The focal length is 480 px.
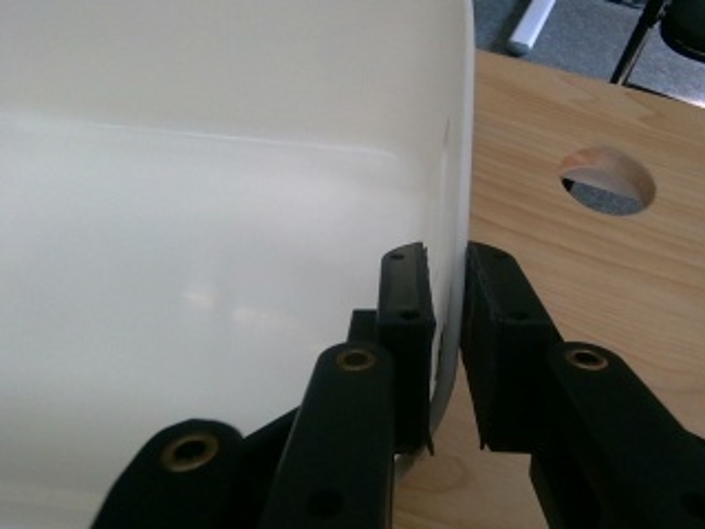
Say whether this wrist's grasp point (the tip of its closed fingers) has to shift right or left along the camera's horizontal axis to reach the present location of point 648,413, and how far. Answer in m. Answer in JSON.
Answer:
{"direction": "right", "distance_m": 0.017}

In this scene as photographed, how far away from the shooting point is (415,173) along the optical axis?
0.23 m

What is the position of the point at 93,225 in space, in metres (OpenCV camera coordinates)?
(-0.117, -0.018, 0.229)

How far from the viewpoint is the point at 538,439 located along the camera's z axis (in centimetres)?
7.3

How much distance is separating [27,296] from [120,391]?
64 millimetres

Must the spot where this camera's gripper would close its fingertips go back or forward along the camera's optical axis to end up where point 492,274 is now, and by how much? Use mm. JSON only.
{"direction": "back", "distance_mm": 23}

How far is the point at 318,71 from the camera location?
22.1cm

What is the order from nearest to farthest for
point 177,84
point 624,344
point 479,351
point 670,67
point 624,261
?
point 479,351 < point 624,344 < point 624,261 < point 177,84 < point 670,67

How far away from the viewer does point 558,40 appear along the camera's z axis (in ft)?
4.46

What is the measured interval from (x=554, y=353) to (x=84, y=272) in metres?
0.21

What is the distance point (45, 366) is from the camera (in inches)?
7.55

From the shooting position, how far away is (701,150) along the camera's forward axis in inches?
9.67

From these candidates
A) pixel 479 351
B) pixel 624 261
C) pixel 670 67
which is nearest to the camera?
pixel 479 351

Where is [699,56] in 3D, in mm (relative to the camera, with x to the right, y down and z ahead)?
(498, -300, 640)

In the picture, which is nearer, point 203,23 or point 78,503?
point 78,503

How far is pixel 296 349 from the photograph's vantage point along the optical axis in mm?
191

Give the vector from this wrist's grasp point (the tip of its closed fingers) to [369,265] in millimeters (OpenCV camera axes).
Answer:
(-11, -6, 98)

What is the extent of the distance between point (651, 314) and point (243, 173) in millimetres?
198

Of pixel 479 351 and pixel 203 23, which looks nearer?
pixel 479 351

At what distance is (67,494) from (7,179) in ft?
0.52

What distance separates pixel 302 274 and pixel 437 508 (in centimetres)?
10.5

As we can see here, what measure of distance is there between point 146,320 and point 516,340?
0.552 feet

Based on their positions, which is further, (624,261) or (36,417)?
(624,261)

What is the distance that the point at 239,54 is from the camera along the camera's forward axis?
0.22m

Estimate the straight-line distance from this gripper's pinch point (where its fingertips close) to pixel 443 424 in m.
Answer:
0.08

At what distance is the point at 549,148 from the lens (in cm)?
25.0

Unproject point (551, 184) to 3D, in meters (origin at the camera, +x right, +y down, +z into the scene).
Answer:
(0.102, -0.041, 0.236)
